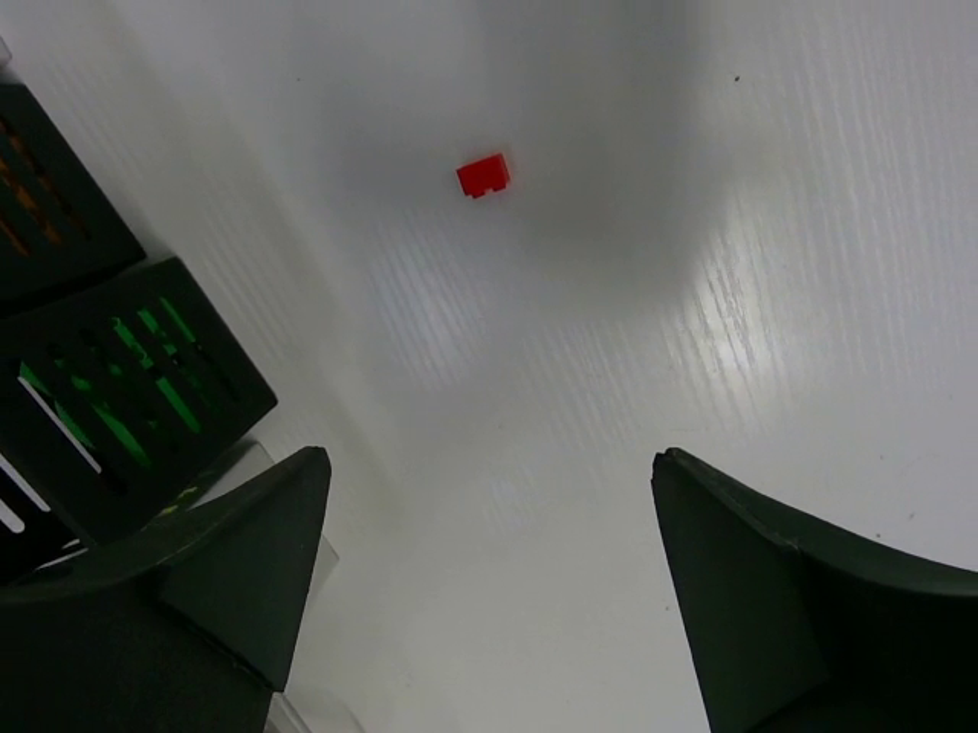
Quick one: fingertip distance to the black slotted bin at (66, 240)?
Options: 11.9 in | 7.4 in | 4.5 in
7.4 in
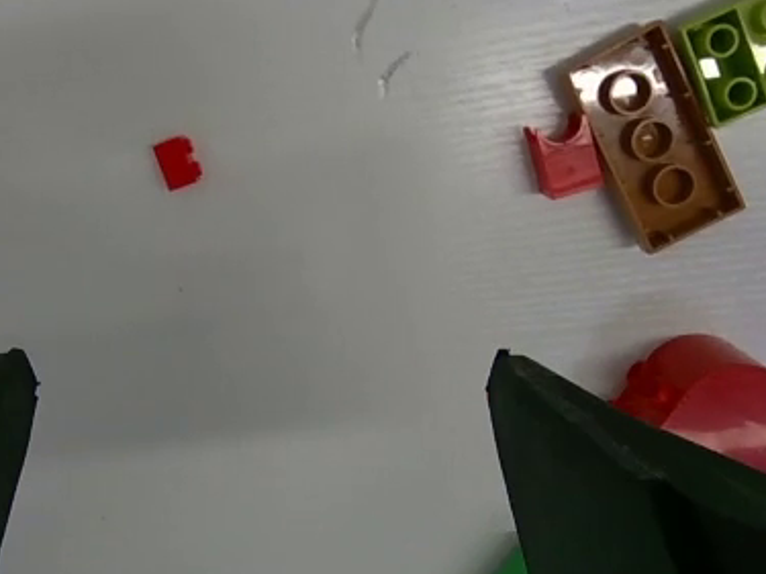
Quick one: fingertip distance to the green brick at (760, 50)?
Options: 10.0 in | 7.1 in | 14.0 in
7.1 in
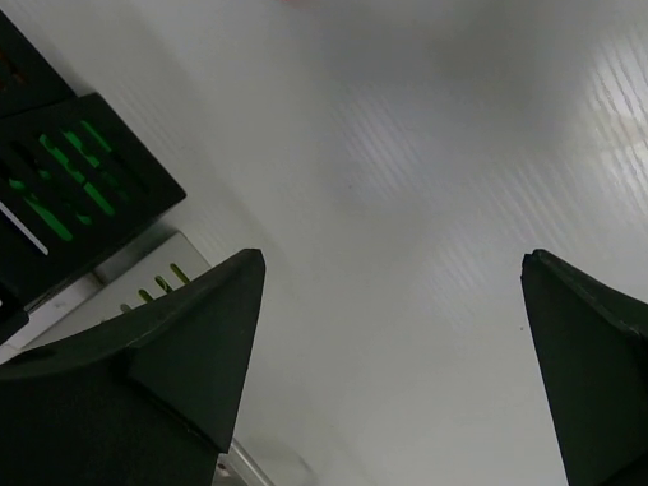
Quick one: fingertip distance to the black slotted bin at (73, 183)?
Options: 14.6 in | 10.1 in | 7.0 in
7.0 in
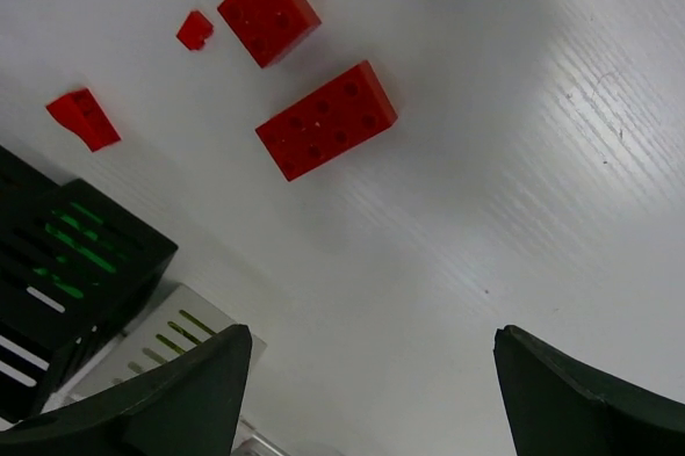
Quick one: fingertip distance to the black slotted bin at (84, 262)?
Options: 0.9 in | 1.8 in | 3.7 in | 7.6 in
7.6 in
